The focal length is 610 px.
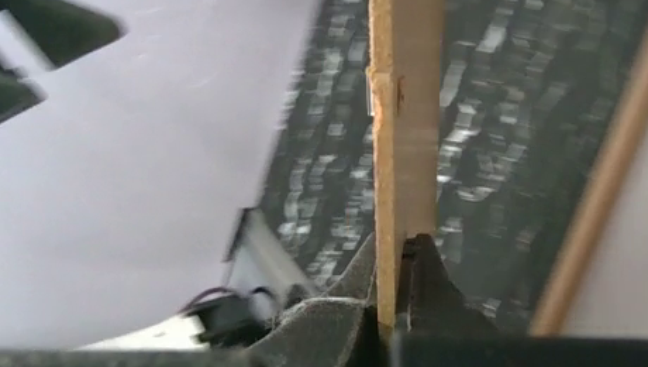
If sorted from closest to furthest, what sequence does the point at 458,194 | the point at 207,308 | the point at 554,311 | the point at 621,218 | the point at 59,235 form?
the point at 621,218
the point at 554,311
the point at 458,194
the point at 207,308
the point at 59,235

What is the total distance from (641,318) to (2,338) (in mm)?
831

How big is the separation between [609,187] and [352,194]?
0.358 m

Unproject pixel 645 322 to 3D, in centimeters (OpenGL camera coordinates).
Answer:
(21.6, -9.4, -38.2)

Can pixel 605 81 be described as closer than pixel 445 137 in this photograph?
Yes

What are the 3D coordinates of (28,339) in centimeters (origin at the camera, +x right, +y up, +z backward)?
(-39.9, -21.4, -92.1)

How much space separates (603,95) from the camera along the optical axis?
43.8 centimetres

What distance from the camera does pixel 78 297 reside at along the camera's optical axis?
0.925 m

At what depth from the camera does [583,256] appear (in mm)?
426

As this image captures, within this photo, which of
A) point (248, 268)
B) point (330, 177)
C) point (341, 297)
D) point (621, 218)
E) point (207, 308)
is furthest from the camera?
point (248, 268)

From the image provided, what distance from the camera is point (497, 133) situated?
53.1cm

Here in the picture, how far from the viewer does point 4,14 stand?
0.461 meters

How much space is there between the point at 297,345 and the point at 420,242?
58 mm

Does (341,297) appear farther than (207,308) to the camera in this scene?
No

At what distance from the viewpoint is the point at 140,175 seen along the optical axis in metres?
0.889

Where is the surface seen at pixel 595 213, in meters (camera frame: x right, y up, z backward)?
(0.197, -0.022, -0.420)

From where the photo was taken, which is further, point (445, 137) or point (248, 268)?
point (248, 268)

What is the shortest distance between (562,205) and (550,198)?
1.4 centimetres

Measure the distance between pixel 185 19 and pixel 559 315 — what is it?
61.3cm

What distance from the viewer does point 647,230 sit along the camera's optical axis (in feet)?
1.277

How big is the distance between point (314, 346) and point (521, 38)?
500 mm

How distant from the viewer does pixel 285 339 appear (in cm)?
8.3

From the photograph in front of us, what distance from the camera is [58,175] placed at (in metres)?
0.846
